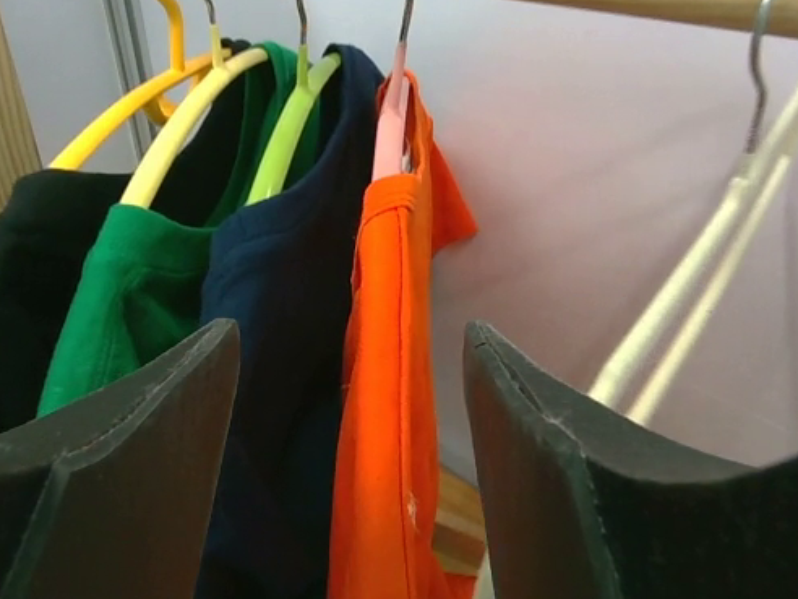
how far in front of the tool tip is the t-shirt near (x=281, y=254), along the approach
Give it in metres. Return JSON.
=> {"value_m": 0.066}
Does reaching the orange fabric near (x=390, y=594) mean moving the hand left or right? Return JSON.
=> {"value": "right"}
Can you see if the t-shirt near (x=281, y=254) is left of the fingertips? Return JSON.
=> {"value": true}
